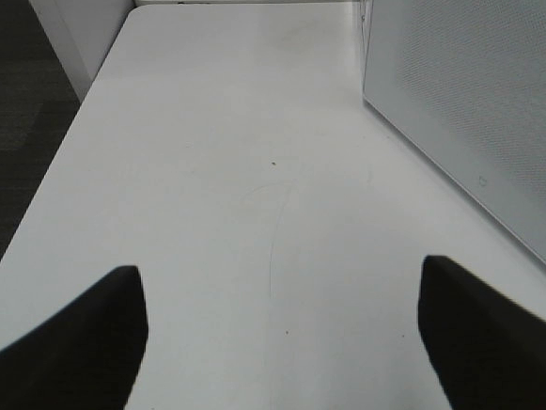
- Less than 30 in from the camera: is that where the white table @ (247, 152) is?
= yes
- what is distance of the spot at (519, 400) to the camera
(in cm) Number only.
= 7.7
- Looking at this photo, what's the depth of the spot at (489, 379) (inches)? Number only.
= 3.5
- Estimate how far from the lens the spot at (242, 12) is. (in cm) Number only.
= 67.9
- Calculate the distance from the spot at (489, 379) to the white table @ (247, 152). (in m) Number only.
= 0.429
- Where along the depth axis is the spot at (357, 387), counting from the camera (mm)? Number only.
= 346
